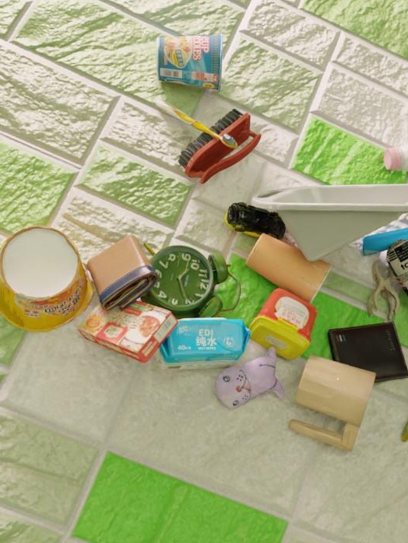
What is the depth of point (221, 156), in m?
1.149
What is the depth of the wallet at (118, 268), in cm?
104.5
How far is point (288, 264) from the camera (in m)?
1.101
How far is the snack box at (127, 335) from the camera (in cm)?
100.8
